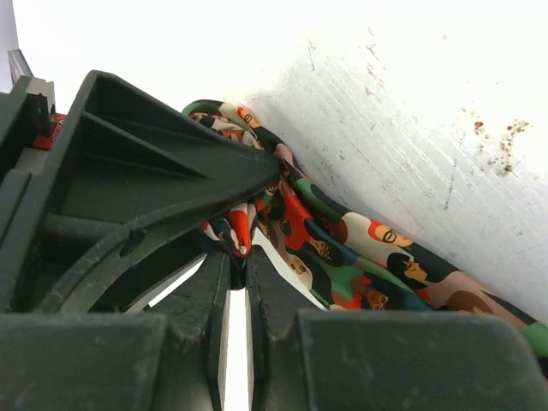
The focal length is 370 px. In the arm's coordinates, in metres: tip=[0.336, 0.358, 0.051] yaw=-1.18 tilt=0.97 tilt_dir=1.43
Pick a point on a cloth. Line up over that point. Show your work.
Cloth: pixel (362, 267)
Where the gripper would land: (281, 232)
Gap right in the picture ≈ 0.040 m
Gap up in the picture ≈ 0.003 m
Picture right, in the arm's axes = (cos(yaw), sin(yaw)) = (cos(-1.18), sin(-1.18)) = (0.381, -0.925)
Picture up, in the arm's axes = (-sin(yaw), cos(yaw)) = (0.925, 0.381)
Move = gap right · picture right + gap up · picture up = 0.040 · (0.381, -0.925) + 0.003 · (0.925, 0.381) = (0.018, -0.036) m
Goal = tip + move = (0.336, 0.358) + (0.018, -0.036) = (0.354, 0.322) m
Length of the move = √(0.018² + (-0.036)²) = 0.040 m
Lined up already (within 0.02 m)? 0.040 ≥ 0.02, so no
